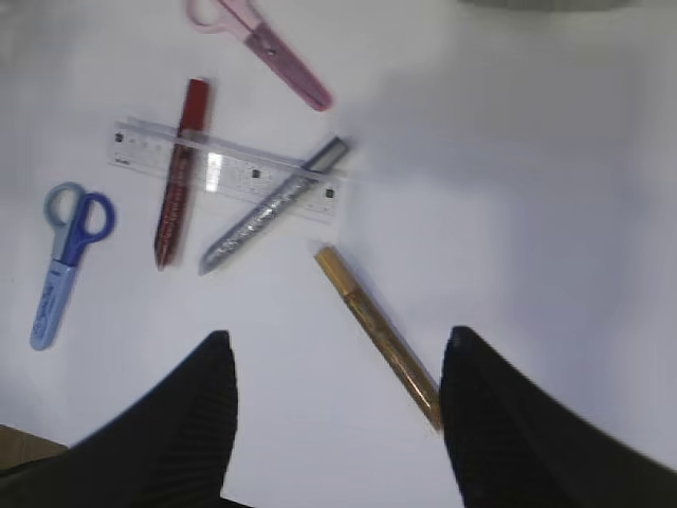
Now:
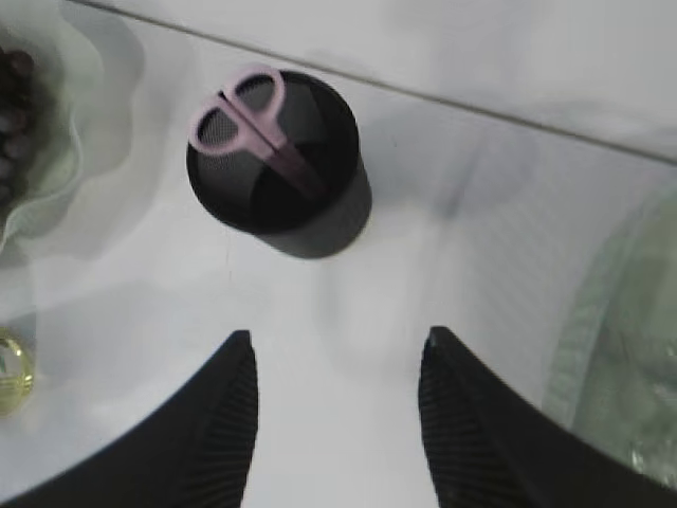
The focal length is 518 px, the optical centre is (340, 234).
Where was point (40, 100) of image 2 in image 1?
out of view
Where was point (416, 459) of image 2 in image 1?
out of view
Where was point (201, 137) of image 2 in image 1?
out of view
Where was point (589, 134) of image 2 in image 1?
out of view
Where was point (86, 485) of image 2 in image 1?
on the gripper
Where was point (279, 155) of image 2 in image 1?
out of view
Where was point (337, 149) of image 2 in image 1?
out of view
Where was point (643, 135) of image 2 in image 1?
out of view
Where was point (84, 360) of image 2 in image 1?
out of view
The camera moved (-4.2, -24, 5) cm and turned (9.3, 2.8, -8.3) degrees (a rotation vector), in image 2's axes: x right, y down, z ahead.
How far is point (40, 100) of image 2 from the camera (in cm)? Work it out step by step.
Same point in image 1: out of view, so can't triangulate
Depth by eye ≈ 38.1 cm
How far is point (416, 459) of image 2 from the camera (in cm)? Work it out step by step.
Same point in image 1: out of view, so can't triangulate
Depth by eye ≈ 30.8 cm
